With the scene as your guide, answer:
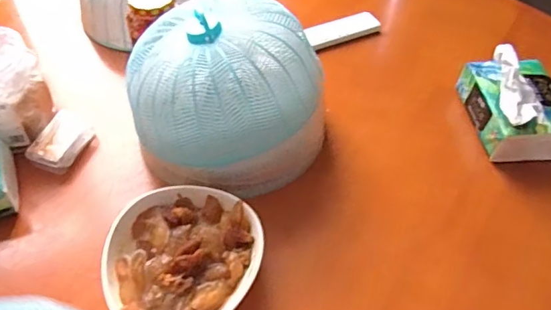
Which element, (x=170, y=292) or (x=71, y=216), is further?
(x=71, y=216)

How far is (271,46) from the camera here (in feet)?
1.910

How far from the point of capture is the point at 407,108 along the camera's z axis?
0.714 metres

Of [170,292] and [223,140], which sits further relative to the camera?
[223,140]

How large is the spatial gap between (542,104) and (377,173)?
0.206 metres

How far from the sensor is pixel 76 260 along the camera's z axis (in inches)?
22.01

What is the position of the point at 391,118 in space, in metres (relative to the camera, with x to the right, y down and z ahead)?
(0.157, -0.050, 0.700)

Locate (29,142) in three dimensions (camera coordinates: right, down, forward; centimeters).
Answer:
(-31.8, -1.6, 61.6)

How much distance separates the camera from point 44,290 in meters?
0.529

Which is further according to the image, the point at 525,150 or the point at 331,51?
the point at 331,51

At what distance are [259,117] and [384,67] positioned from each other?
0.310 meters

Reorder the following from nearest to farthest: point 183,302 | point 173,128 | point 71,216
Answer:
point 183,302 → point 173,128 → point 71,216

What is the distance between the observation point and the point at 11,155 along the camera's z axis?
619 mm

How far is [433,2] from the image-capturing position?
880 millimetres

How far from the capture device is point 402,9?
870mm

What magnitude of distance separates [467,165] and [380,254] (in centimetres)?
17.9

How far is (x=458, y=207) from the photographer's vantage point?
60.5 centimetres

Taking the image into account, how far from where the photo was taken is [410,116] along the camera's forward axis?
705mm

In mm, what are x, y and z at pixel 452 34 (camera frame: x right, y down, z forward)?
(284, -195, 834)

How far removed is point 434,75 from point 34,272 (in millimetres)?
607

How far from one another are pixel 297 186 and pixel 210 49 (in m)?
0.200

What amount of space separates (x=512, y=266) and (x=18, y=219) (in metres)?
0.555

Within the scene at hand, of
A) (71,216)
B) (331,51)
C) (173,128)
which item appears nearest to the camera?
(173,128)
